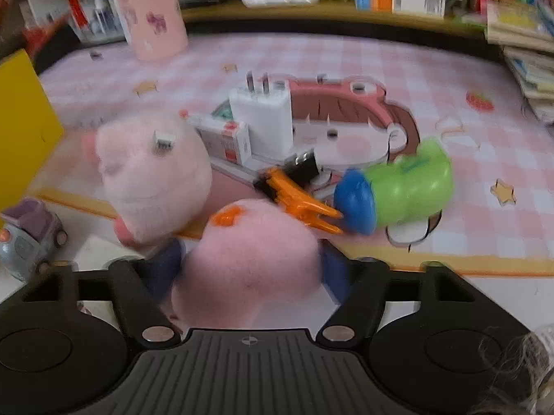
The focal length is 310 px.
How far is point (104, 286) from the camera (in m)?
0.079
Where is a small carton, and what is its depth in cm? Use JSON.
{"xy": [226, 141], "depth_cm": 23.4}
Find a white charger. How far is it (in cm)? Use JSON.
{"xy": [263, 117], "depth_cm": 22.1}
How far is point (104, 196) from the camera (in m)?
0.240
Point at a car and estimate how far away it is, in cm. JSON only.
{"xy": [31, 242], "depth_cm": 17.5}
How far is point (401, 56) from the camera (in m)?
0.352
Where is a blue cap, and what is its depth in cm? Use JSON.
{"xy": [355, 201], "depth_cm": 16.1}
